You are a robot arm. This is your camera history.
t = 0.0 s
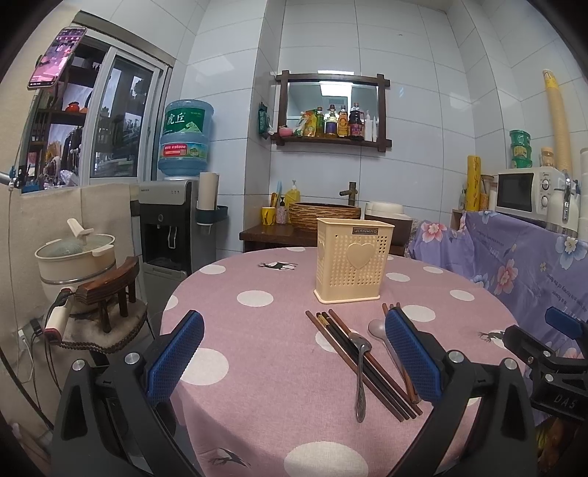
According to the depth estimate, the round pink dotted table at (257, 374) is 23.0 cm from the camera.
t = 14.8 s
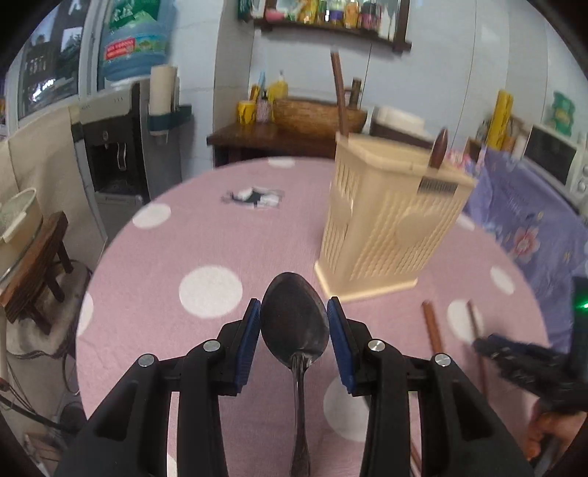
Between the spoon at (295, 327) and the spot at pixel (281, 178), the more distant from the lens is the spot at pixel (281, 178).
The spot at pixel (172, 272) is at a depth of 23.7 cm.
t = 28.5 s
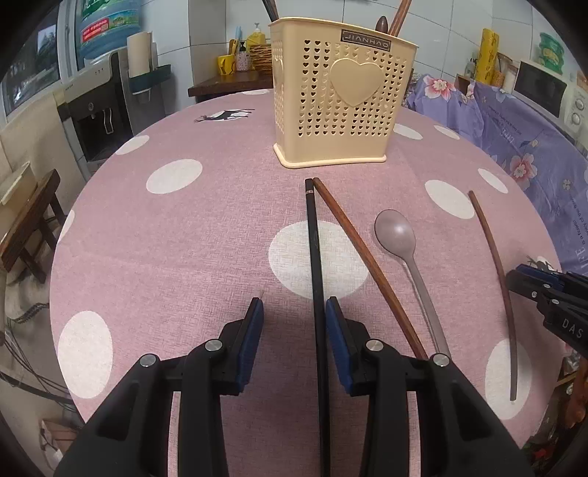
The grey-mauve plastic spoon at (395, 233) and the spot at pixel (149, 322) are 18.3 cm apart.
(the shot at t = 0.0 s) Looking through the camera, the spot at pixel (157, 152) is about 99.8 cm away.
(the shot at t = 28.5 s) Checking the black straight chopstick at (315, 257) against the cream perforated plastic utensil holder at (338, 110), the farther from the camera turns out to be the cream perforated plastic utensil holder.
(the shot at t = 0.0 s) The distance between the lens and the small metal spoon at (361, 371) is 23.5 cm.
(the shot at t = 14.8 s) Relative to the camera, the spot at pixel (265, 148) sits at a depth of 72.6 cm.
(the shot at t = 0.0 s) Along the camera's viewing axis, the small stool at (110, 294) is 36.8 cm out.
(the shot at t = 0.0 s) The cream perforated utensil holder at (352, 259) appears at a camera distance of 40.3 cm.
